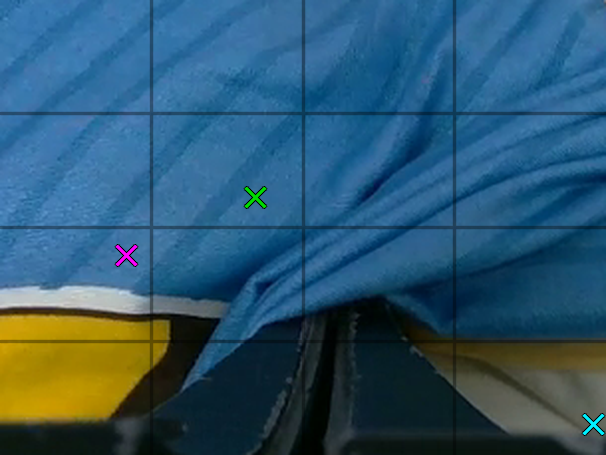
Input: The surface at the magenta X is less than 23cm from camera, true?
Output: yes
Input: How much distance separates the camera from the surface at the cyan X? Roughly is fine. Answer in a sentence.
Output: The camera depth at the surface at the cyan X is 15cm.
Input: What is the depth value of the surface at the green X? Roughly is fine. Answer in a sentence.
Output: The surface at the green X has a depth from the camera of 14cm.
